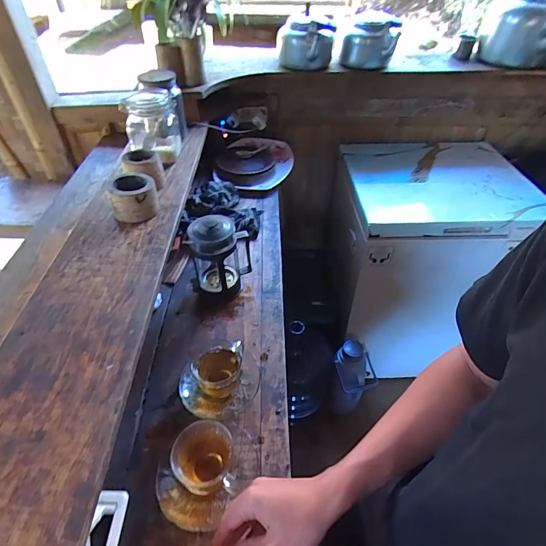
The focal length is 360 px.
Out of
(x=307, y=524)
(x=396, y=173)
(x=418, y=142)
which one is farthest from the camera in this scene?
(x=418, y=142)

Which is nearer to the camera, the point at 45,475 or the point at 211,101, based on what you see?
the point at 45,475

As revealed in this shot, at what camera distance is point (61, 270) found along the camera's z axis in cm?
61.8

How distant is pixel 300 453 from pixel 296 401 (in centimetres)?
41.7

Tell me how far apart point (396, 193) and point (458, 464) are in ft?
3.235

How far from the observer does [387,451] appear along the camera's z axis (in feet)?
1.296

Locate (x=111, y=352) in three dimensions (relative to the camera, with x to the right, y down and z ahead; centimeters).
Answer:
(-22.1, 10.9, 49.4)

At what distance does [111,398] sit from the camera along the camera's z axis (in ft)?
1.488

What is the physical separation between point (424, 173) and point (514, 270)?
3.241 feet

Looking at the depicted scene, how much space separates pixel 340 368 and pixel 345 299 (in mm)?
308

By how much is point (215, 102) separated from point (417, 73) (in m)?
0.676

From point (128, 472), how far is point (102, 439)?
5.65 inches

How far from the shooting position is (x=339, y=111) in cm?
124.0

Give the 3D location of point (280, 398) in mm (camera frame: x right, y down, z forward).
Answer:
(13, 210, 607)

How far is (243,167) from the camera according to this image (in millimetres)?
1109

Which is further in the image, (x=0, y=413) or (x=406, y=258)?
(x=406, y=258)

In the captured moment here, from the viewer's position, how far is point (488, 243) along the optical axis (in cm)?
109.0

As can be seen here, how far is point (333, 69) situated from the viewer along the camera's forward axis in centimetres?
115.0

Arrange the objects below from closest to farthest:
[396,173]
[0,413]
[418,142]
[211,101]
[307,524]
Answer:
1. [307,524]
2. [0,413]
3. [211,101]
4. [396,173]
5. [418,142]

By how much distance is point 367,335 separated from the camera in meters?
1.365

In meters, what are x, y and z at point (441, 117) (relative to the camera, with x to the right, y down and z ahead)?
(0.619, -0.573, 1.324)

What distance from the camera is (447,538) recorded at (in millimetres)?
278
